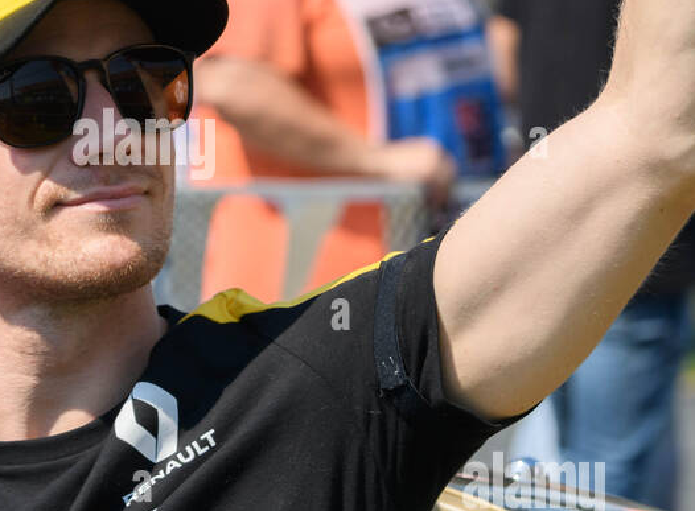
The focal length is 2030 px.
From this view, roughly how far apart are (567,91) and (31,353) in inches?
94.4

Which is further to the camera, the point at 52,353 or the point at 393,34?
the point at 393,34

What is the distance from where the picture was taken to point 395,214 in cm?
441

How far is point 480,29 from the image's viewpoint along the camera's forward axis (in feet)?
15.0

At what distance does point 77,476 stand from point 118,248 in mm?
248

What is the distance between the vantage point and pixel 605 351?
4324 mm

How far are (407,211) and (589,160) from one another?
2.45 metres

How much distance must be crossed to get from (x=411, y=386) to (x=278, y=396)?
14 cm

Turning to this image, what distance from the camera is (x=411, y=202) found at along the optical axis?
14.3ft

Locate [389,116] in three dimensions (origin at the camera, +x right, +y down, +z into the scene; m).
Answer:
(0.09, -0.30, 4.38)

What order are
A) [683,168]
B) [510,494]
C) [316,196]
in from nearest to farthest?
[683,168] → [510,494] → [316,196]

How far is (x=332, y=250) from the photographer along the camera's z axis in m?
4.33

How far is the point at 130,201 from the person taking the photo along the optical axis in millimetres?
2151

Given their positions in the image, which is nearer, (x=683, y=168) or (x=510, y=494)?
(x=683, y=168)

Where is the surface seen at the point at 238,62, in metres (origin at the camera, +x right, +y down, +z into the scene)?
(-0.22, -0.40, 4.18)

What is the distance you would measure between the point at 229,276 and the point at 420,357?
232 centimetres

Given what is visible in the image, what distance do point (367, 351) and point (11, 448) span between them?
15.5 inches

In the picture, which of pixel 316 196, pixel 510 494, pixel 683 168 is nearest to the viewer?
pixel 683 168

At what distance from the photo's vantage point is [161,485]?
2023 mm

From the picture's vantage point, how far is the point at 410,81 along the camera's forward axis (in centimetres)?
439

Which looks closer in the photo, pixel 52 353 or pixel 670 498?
pixel 52 353

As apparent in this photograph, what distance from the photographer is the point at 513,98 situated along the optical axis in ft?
16.2

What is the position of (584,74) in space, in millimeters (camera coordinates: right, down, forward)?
(502, -386, 4373)
